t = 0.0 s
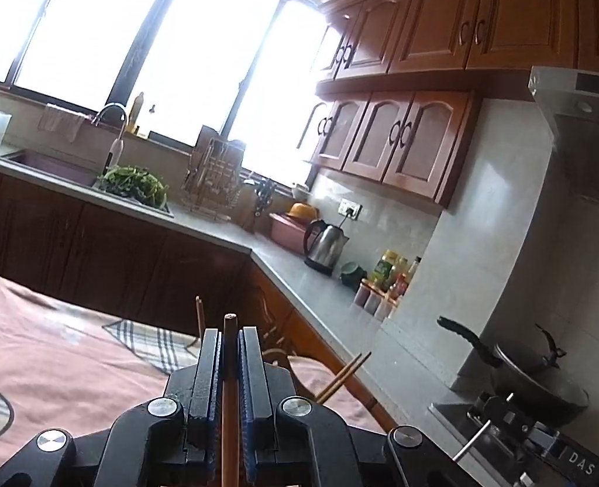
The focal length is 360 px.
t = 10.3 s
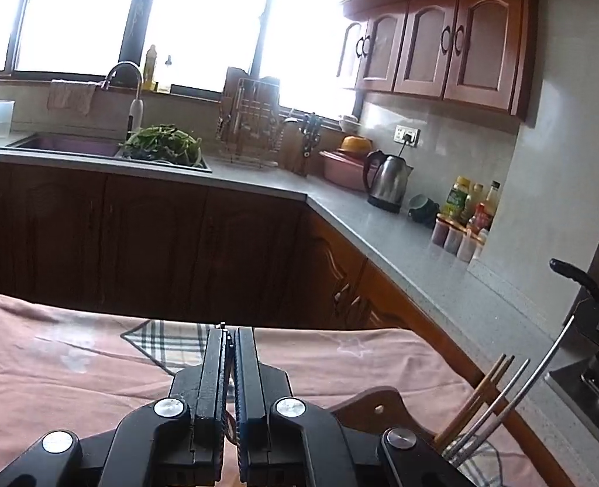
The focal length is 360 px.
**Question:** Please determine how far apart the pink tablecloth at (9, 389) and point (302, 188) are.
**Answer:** About 123 centimetres.

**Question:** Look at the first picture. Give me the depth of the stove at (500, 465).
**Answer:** About 56 centimetres.

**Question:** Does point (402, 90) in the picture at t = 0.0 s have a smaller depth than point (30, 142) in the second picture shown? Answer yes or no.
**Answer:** No.

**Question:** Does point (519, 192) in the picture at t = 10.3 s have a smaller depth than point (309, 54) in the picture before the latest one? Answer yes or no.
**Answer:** Yes.

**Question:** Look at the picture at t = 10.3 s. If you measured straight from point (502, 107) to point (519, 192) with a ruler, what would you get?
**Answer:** About 23 centimetres.

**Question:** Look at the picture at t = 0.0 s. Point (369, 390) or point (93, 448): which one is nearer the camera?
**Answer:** Point (93, 448).

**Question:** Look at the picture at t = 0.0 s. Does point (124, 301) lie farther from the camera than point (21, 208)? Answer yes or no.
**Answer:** Yes.

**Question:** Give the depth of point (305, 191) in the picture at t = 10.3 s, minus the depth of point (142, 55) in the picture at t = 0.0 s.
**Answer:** -35 centimetres.

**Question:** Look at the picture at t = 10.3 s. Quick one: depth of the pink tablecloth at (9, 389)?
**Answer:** About 27 centimetres.

